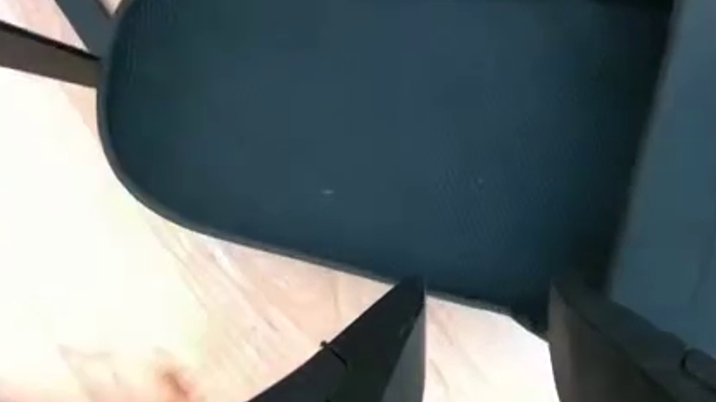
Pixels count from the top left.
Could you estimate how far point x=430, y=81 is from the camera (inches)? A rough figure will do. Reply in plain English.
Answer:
Approximately 6 in.
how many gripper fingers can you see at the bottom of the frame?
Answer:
There are two gripper fingers in view.
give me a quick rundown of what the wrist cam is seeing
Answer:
A dark blue-grey, flat-looking object with a rounded end and a raised rim fills most of the view, over a pale wood-look surface. Two dark gripper fingers come in from the bottom edge, and the lower left is washed out by bright light.
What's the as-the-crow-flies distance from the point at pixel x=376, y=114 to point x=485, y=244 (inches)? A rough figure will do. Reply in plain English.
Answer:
They're about 2 in apart.
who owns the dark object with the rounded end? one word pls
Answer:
Unknown
